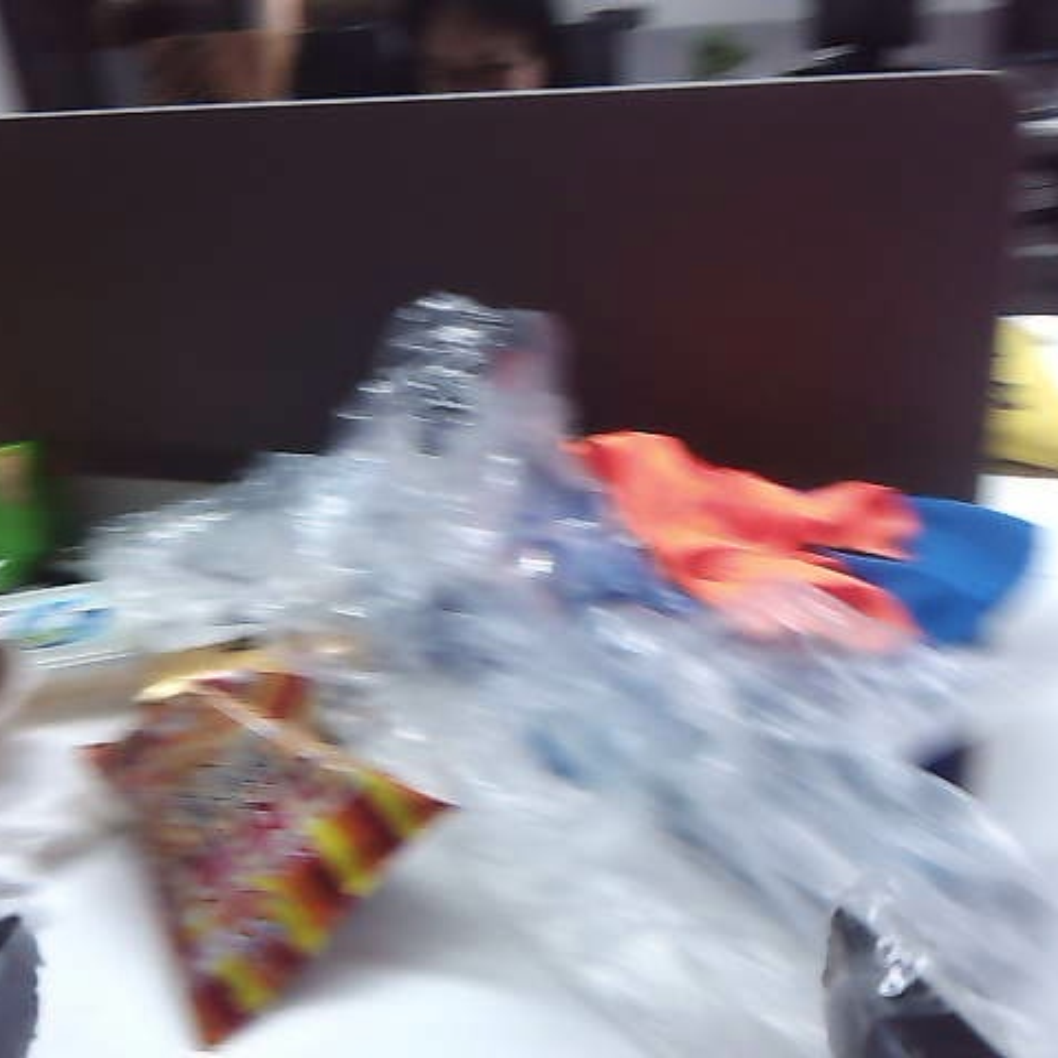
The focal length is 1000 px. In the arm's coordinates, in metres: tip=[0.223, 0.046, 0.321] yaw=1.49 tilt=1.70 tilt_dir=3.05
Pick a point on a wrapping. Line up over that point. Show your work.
Wrapping: pixel (536, 598)
Where the gripper would land: below the picture
Offset right in the picture ≈ 0.000 m
Offset up in the picture ≈ 0.347 m
Picture right, in the arm's axes = (cos(yaw), sin(yaw)) = (cos(1.49), sin(1.49)) = (0.081, 0.997)
Picture up, in the arm's axes = (-sin(yaw), cos(yaw)) = (-0.997, 0.081)
Move = offset right × picture right + offset up × picture up = 0.000 × (0.081, 0.997) + 0.347 × (-0.997, 0.081) = (-0.346, 0.028) m
Goal = tip + move = (0.223, 0.046) + (-0.346, 0.028) = (-0.123, 0.074) m
Distance to move = √((-0.346)² + 0.028²) = 0.347 m
Lined up already (within 0.02 m)? 0.347 ≥ 0.02, so no
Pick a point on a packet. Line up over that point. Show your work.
Packet: pixel (261, 847)
Where the gripper would land: below the picture
Offset right in the picture ≈ -0.133 m
Offset up in the picture ≈ 0.291 m
Picture right, in the arm's axes = (cos(yaw), sin(yaw)) = (cos(1.49), sin(1.49)) = (0.081, 0.997)
Picture up, in the arm's axes = (-sin(yaw), cos(yaw)) = (-0.997, 0.081)
Move = offset right × picture right + offset up × picture up = -0.133 × (0.081, 0.997) + 0.291 × (-0.997, 0.081) = (-0.301, -0.109) m
Goal = tip + move = (0.223, 0.046) + (-0.301, -0.109) = (-0.078, -0.063) m
Distance to move = √((-0.301)² + (-0.109)²) = 0.320 m
Lined up already (within 0.02 m)? 0.320 ≥ 0.02, so no
